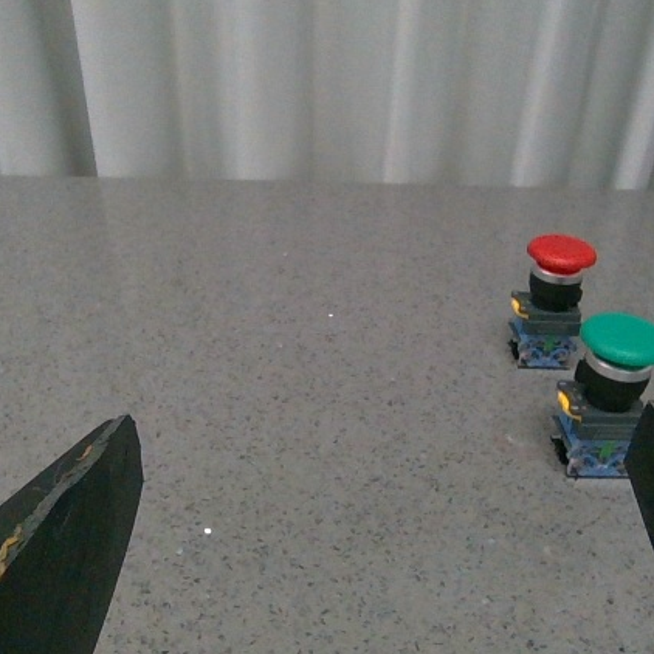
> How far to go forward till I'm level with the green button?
14.8 centimeters
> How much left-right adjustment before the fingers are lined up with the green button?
12.7 centimeters right
